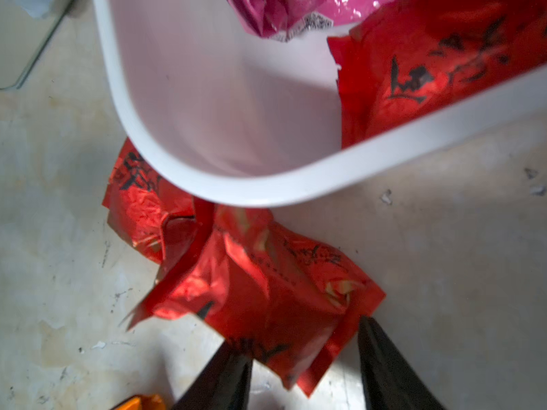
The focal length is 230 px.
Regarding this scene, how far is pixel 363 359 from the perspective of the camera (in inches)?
3.04

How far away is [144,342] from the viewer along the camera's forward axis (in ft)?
0.494

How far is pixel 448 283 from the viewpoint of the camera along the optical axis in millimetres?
89

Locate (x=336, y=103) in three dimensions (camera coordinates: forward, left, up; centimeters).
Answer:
(10.7, -3.1, 4.5)

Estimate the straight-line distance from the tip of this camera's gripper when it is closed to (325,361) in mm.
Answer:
19

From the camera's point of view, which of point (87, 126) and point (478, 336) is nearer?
point (478, 336)

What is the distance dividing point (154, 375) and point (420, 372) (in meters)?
0.146

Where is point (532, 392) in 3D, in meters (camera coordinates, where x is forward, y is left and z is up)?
(0.077, -0.097, -0.066)

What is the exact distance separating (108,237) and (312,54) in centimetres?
16.8

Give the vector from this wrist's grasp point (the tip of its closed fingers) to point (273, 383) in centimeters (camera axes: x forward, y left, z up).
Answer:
(2.1, 1.0, -3.4)

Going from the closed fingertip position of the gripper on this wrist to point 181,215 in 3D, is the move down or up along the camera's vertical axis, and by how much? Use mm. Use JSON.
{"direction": "up", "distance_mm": 45}

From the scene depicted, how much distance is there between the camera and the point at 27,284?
19.9cm

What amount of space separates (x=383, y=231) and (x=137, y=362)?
0.163 meters

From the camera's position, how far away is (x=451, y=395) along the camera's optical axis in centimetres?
8.7

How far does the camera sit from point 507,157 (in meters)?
0.083

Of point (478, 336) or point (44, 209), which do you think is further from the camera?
point (44, 209)

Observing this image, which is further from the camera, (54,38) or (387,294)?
(54,38)

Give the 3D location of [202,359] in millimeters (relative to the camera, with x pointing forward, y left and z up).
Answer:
(134, 39, -80)

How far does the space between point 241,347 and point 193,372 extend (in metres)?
0.088

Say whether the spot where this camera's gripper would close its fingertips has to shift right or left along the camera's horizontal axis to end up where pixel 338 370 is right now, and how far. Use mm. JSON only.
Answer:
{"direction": "right", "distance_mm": 20}

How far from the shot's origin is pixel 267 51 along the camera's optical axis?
4.63 inches

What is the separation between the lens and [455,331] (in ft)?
0.287

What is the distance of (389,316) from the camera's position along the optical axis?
9.8 cm

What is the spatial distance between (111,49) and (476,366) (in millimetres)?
159

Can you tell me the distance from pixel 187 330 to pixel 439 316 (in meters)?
0.130
